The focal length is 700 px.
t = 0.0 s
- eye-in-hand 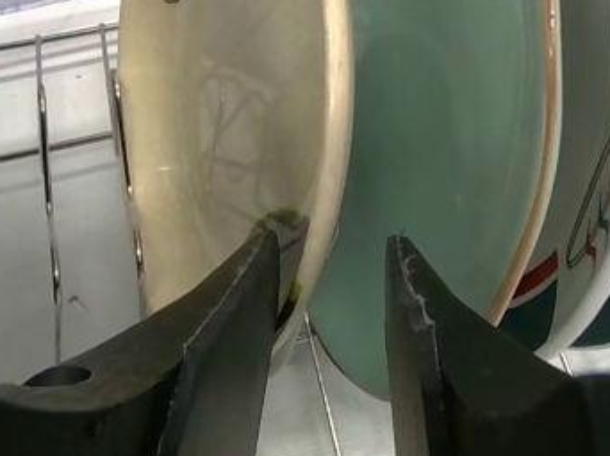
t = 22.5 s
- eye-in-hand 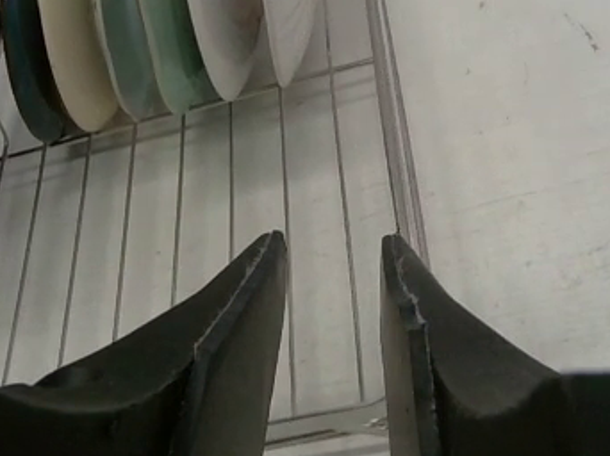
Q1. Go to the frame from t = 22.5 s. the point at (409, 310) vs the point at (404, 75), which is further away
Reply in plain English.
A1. The point at (404, 75) lies farther out.

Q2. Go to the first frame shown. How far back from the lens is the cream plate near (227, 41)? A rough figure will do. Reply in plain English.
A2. 0.20 m or so.

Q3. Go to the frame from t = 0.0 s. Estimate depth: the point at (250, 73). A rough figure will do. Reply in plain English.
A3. I'd estimate 0.19 m.

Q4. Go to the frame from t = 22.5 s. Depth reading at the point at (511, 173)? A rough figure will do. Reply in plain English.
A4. Its depth is about 0.34 m.

